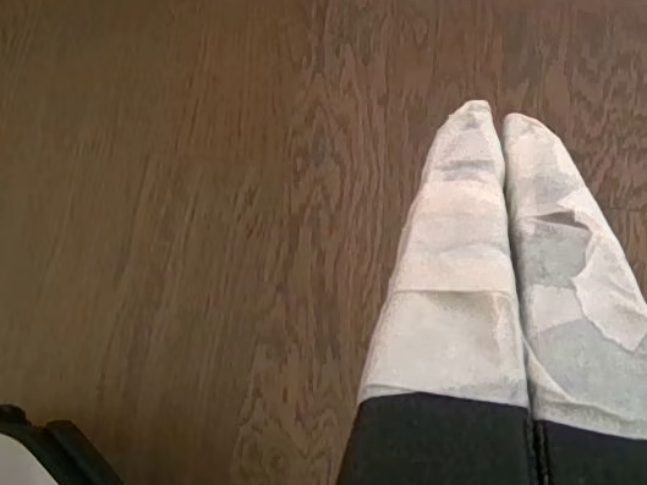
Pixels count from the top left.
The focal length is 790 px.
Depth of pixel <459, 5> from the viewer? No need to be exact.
74 centimetres

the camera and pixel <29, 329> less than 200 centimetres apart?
yes

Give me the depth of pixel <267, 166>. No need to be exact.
73 centimetres

